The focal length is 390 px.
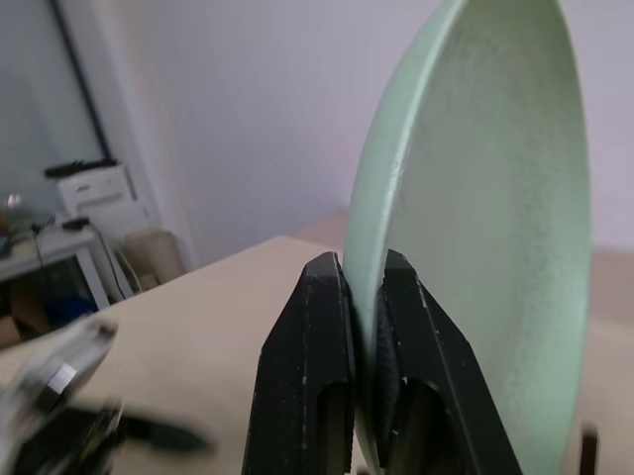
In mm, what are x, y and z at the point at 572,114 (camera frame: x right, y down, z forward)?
(115, -55, 171)

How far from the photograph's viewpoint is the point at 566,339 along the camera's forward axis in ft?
0.622

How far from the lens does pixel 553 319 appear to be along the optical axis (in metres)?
0.192

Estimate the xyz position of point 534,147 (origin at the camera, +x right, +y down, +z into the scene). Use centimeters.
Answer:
(10.0, -4.0, 17.4)

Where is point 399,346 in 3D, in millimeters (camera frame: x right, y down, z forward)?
(14, 17, 62)

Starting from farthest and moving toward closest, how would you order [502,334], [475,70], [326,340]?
[502,334]
[475,70]
[326,340]

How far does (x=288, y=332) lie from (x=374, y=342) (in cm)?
1.6

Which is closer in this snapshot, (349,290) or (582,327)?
(349,290)

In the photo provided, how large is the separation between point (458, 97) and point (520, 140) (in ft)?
0.190

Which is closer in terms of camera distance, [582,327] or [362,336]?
[362,336]

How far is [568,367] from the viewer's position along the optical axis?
18.7cm

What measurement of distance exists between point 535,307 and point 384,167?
0.163 m

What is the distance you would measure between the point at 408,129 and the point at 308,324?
0.038 meters

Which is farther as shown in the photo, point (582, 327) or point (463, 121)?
point (582, 327)

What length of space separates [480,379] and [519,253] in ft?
0.477

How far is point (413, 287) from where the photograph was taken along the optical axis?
7.1cm

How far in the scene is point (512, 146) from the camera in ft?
0.543

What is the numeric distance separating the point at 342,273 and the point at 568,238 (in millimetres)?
169

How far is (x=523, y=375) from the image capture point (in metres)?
0.183

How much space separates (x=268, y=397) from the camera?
60mm

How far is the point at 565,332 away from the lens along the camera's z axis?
7.50 inches

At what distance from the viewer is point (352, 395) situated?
0.061 meters

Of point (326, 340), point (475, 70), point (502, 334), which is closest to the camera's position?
point (326, 340)
